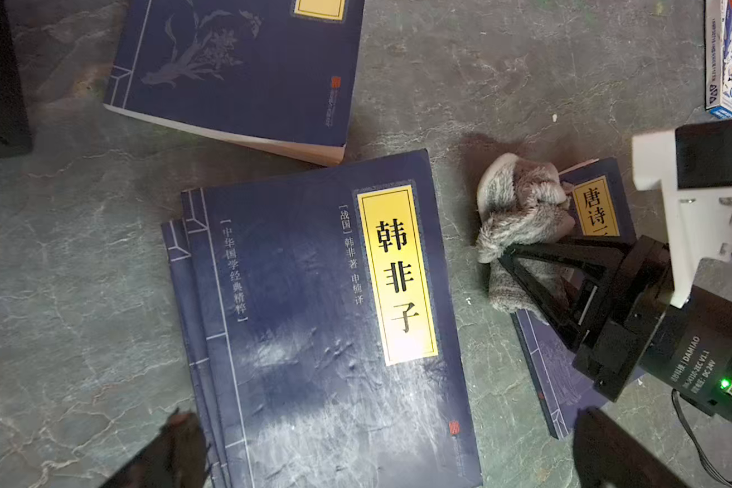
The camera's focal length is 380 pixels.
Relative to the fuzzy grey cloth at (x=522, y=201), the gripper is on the left.
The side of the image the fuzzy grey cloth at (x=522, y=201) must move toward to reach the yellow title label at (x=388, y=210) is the left.
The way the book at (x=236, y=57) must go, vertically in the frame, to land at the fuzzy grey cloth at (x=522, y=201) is down.
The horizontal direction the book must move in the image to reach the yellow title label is right.
